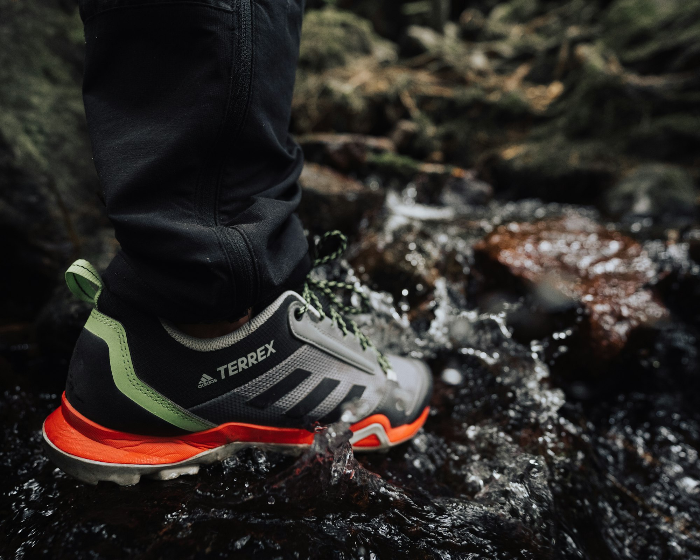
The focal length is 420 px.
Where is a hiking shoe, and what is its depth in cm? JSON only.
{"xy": [224, 387], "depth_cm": 30.1}
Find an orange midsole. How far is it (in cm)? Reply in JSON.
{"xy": [189, 443], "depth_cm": 30.5}
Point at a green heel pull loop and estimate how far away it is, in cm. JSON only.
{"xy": [84, 281], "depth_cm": 29.6}
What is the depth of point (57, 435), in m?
0.283
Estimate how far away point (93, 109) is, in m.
0.250
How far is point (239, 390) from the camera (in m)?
0.305
